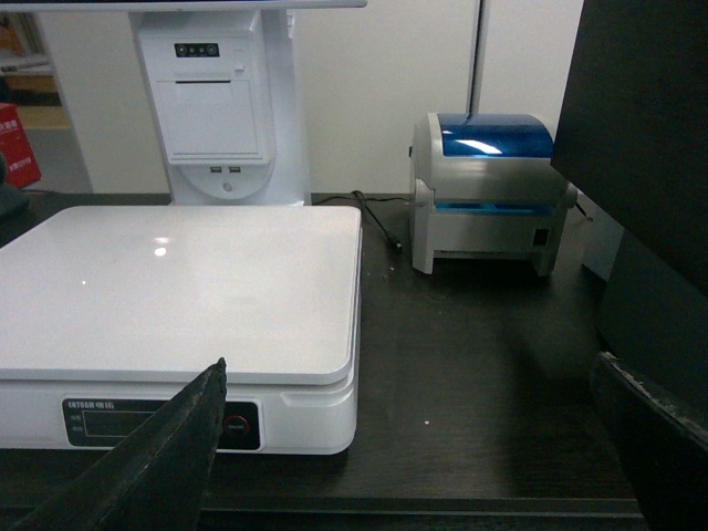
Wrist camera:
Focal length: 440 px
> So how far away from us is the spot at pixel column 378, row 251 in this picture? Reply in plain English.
Looking through the camera, the spot at pixel column 378, row 251 is about 62.9 cm away.
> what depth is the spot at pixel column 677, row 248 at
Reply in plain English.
Relative to the camera, the spot at pixel column 677, row 248 sits at a depth of 25.6 cm.
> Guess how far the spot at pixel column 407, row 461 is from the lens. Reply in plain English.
The spot at pixel column 407, row 461 sits 33.9 cm from the camera.
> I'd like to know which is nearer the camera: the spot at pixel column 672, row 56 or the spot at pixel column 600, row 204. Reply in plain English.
The spot at pixel column 672, row 56 and the spot at pixel column 600, row 204 differ in depth, and the closer of them is the spot at pixel column 672, row 56.
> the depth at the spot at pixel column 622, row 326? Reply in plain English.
The spot at pixel column 622, row 326 appears at a camera distance of 42.5 cm.
